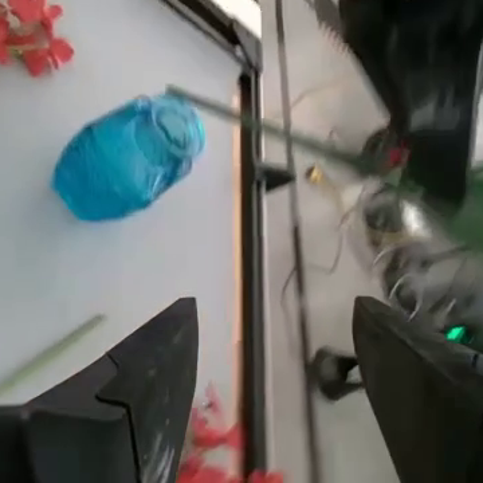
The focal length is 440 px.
**Question:** Looking at the picture, what's the actual width of the blue vase? Use inches. Return JSON.
**Answer:** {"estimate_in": 2.6}

